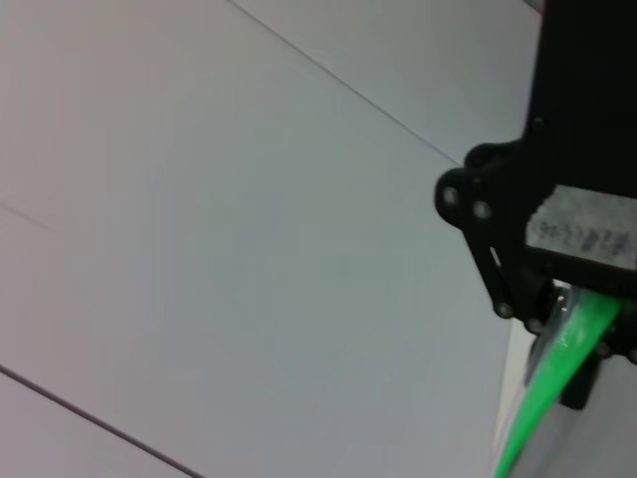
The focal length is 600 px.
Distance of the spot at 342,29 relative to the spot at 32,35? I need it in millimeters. Approx. 235 mm.
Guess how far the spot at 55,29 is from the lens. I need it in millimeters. Approx. 393 mm.
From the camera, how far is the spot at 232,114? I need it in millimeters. Approx. 431 mm.
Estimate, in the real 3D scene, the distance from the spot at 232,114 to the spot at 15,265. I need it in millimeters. Approx. 175 mm.
